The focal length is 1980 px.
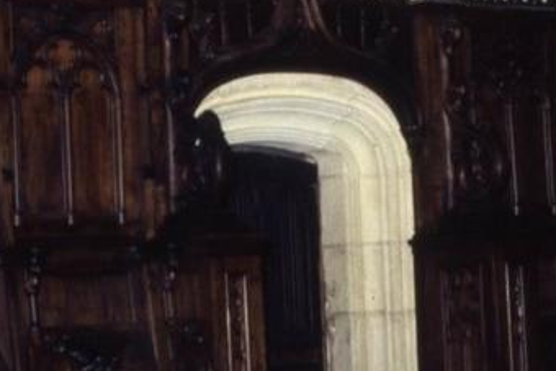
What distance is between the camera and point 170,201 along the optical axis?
31.3 ft

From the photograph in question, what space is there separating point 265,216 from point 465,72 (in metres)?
1.35

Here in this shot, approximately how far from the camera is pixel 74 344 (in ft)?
29.6

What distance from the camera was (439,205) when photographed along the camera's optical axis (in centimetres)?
1065

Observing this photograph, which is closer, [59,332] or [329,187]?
[59,332]

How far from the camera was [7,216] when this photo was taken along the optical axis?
30.0ft

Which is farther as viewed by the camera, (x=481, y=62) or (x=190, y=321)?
(x=481, y=62)

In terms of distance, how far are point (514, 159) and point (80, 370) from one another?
125 inches

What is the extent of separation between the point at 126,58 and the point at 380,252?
2090 mm

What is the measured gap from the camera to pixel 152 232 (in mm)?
9481

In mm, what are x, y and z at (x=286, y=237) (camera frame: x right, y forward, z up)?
(50, 10957, -289)

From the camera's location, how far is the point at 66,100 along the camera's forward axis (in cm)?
935

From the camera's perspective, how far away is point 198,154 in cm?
953

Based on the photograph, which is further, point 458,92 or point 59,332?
point 458,92

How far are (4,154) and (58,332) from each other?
86cm

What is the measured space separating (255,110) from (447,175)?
112cm

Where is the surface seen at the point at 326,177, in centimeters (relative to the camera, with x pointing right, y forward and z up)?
(27, 1104, 5)

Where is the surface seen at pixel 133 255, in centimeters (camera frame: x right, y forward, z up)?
(-69, 943, -33)

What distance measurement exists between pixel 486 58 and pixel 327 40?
113 centimetres

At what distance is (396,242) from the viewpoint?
10.9 m

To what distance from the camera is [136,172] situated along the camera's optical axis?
9.52 m
